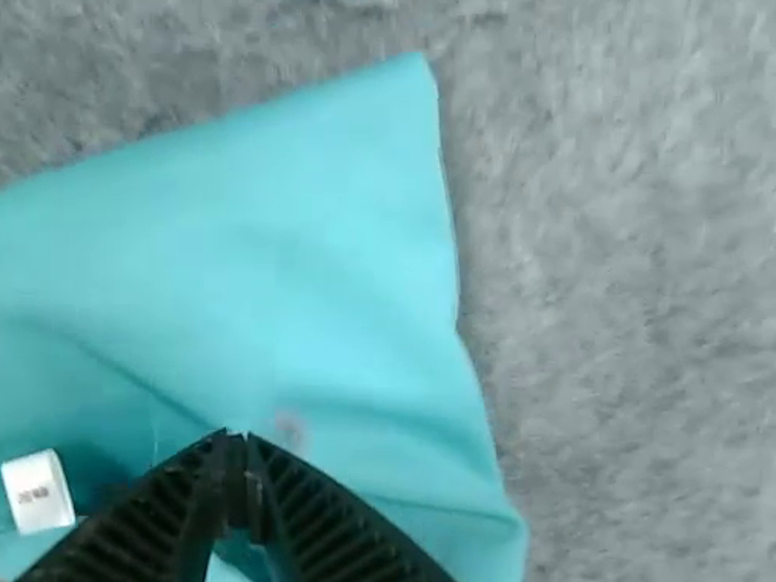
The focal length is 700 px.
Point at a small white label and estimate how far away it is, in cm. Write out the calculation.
Position in the image: (34, 482)
Edges: (27, 456), (48, 529)
Size in pixels = sqrt((48 - 27)**2 + (529 - 456)**2) = 76 px
Real size ~ 1.7 cm
Depth = focal length * real size / size in pixels = 700 * 1.7 / 76 = 15.7 cm
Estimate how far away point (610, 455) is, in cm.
19.1
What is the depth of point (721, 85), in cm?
15.1
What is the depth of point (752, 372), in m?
0.180
